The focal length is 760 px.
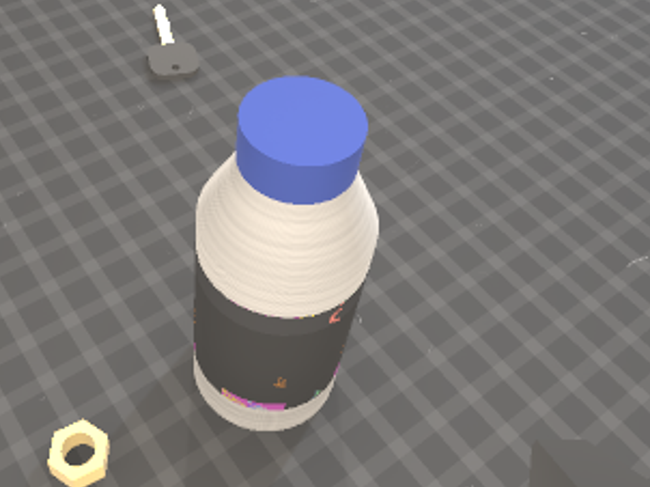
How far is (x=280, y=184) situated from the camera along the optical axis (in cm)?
16.9

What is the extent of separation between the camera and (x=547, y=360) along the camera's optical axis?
28.1 centimetres

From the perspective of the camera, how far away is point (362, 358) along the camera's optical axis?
27.0 cm

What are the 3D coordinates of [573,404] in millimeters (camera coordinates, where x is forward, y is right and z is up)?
(272, 83, -53)

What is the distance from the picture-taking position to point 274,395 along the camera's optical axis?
229 mm

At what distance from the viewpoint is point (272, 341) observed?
0.205 metres

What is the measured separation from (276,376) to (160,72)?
17.9 cm

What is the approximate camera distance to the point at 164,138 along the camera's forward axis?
320mm

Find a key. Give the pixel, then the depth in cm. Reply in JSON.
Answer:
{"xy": [171, 54], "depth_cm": 34.9}

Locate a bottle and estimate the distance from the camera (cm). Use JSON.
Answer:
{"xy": [283, 255], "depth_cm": 18.2}

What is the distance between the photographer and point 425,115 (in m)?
0.351

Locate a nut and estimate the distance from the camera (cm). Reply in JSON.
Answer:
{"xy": [67, 442], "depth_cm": 23.1}

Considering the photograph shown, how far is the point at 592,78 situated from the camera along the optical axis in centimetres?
38.4

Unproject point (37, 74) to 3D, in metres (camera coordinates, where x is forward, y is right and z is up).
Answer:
(0.334, -0.133, 0.078)

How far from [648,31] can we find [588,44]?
4.0 centimetres
